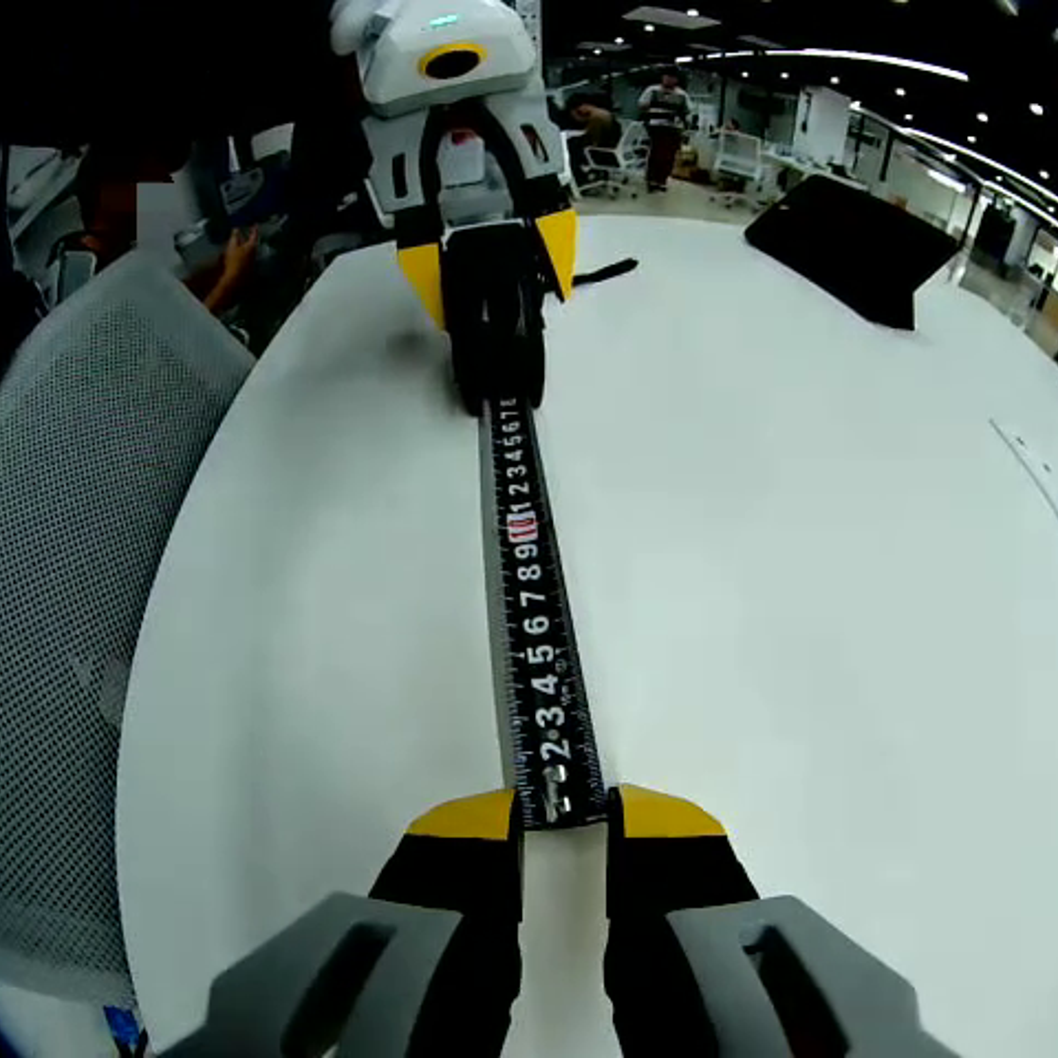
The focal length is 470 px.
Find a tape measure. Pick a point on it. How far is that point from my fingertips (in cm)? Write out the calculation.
Where the fingertips would meet: at (578, 770), depth ≈ 12.5 cm
Tape measure: at (558, 781), depth ≈ 11.7 cm
Ahead = object depth − fingertip depth = 11.7 − 12.5 = -0.8 cm
Right of the fingertips ≈ -0.6 cm
Down from the fingertips ≈ -0.1 cm
Distance = √(ahead² + right² + down²) = √((-0.8)² + (-0.6)² + (-0.1)²) = 1.0 cm
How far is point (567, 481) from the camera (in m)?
0.199
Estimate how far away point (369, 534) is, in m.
0.185
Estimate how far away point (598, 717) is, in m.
0.142
